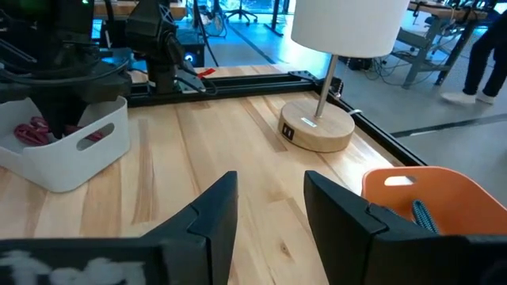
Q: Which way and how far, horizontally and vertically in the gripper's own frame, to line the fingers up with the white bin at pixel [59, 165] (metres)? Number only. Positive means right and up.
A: [-0.239, -0.078]
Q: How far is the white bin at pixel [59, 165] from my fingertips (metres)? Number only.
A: 0.306
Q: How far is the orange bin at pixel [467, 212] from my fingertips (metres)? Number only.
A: 0.323
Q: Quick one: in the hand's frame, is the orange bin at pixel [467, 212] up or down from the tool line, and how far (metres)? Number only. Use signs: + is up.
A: -0.132
